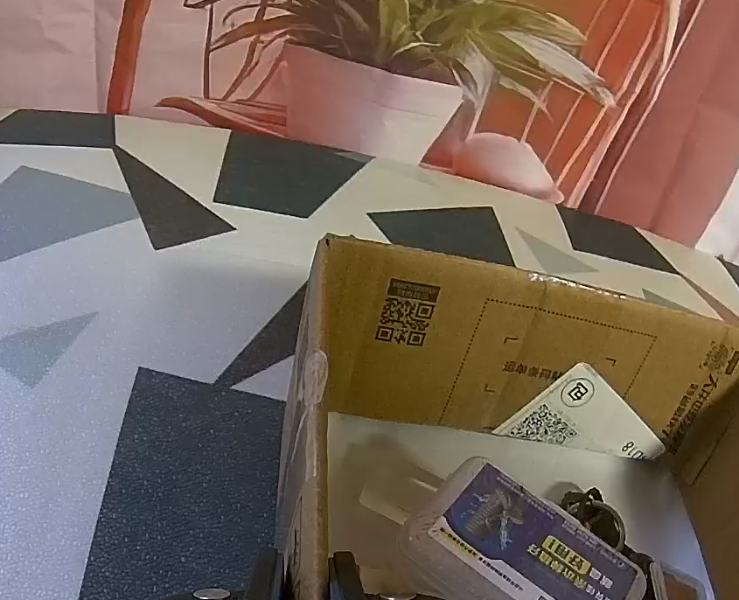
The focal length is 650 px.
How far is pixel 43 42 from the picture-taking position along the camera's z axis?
1.562 feet

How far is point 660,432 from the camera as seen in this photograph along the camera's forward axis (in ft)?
0.92

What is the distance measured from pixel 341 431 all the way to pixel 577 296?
109 millimetres

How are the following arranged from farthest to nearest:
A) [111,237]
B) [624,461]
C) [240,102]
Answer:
1. [240,102]
2. [111,237]
3. [624,461]

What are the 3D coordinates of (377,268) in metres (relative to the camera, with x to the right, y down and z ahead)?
(0.003, -0.011, 0.230)

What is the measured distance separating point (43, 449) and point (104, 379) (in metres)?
0.05

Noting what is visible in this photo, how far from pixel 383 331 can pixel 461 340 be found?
1.21 inches

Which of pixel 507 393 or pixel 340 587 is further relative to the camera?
pixel 507 393

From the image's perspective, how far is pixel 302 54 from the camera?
49.3cm

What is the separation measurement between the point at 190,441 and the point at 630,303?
19.5cm

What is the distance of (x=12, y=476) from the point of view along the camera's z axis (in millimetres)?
233

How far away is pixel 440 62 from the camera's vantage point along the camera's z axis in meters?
0.49

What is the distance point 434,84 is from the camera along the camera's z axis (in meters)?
0.50

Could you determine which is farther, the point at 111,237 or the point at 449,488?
the point at 111,237

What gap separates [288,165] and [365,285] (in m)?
0.28

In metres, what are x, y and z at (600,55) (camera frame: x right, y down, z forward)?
(0.186, -0.201, 0.477)

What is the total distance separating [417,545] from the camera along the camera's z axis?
19.0 cm

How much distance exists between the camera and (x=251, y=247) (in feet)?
1.29

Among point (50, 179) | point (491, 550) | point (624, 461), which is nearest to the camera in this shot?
point (491, 550)

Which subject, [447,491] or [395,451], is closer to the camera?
[447,491]

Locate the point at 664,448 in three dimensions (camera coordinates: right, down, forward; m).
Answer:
(0.144, 0.066, 0.287)

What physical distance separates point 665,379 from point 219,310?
225 mm

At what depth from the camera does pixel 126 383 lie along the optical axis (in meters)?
0.29
